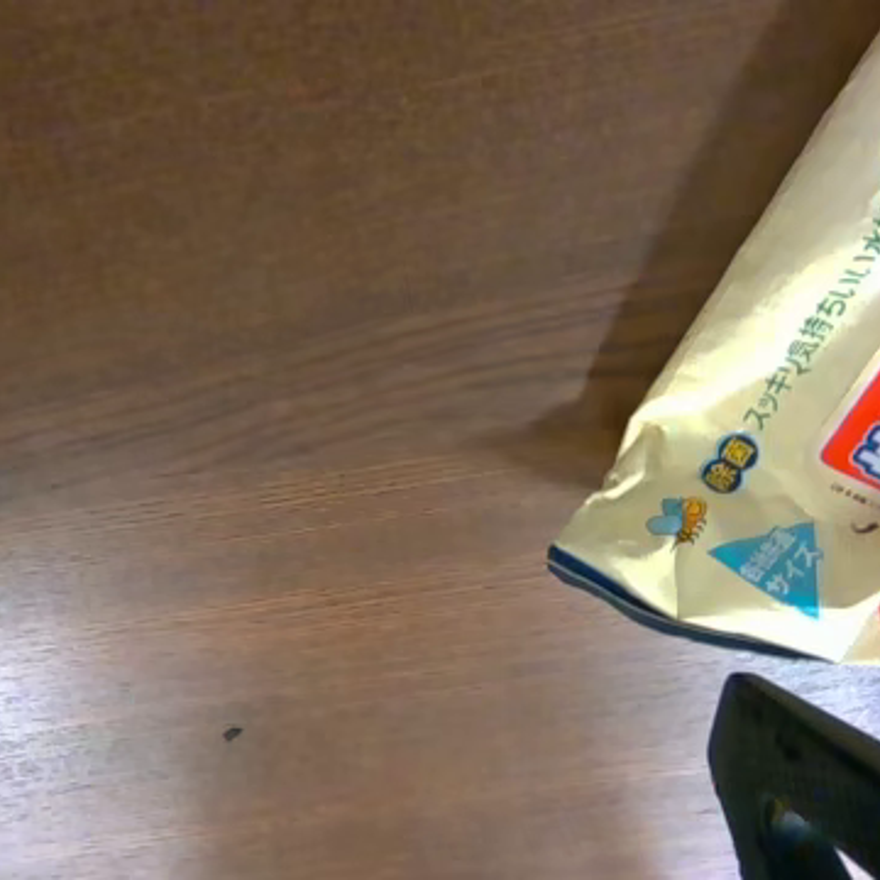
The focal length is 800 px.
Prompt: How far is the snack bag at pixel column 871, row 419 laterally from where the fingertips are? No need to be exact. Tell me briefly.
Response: 15 cm right to line up with the snack bag at pixel column 871, row 419.

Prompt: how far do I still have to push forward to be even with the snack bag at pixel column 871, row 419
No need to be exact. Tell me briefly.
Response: The snack bag at pixel column 871, row 419 is 13 cm ahead.

